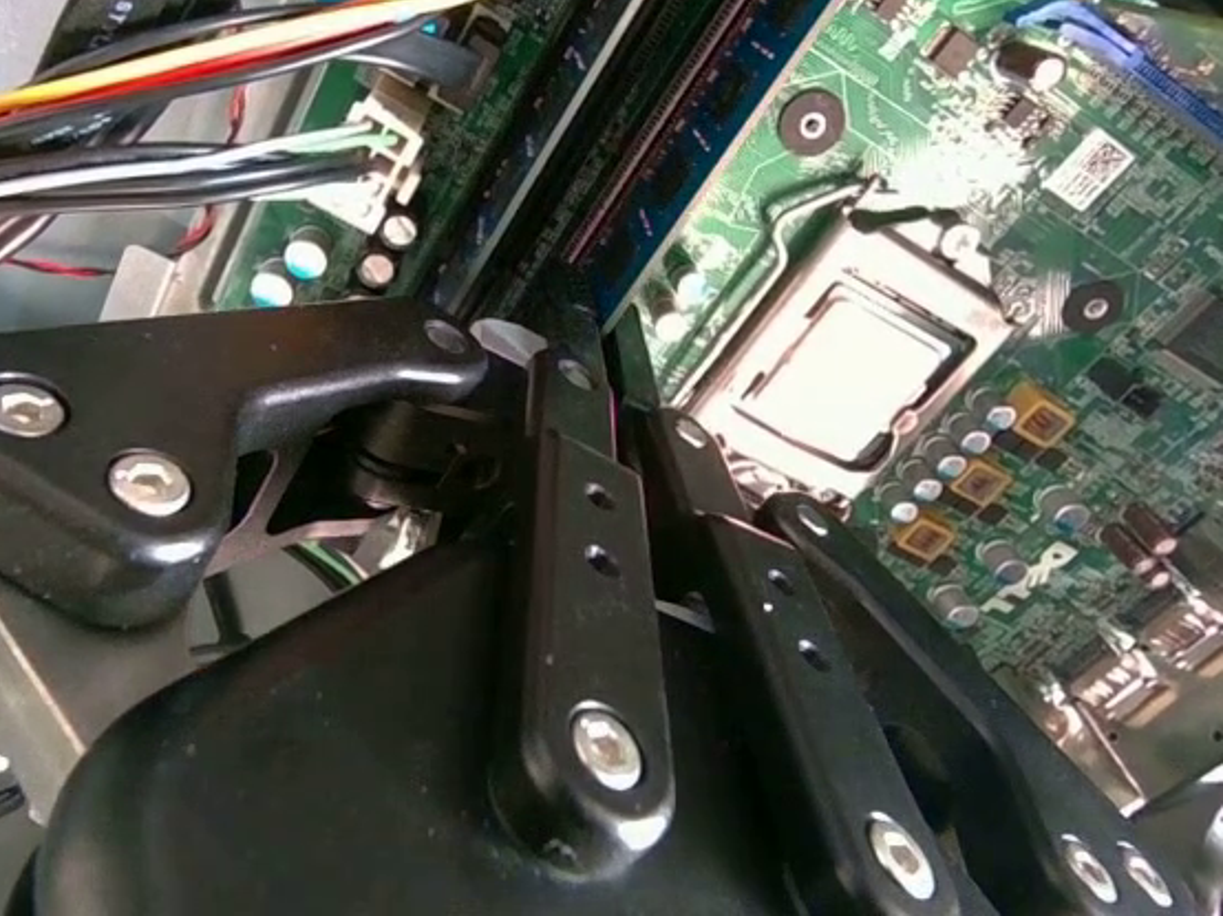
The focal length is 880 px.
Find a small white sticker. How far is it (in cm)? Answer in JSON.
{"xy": [1098, 164], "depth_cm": 16.1}
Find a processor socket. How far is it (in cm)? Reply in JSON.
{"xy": [877, 329], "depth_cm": 17.3}
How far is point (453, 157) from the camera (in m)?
0.152
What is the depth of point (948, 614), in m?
0.213
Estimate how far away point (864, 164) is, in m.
0.160
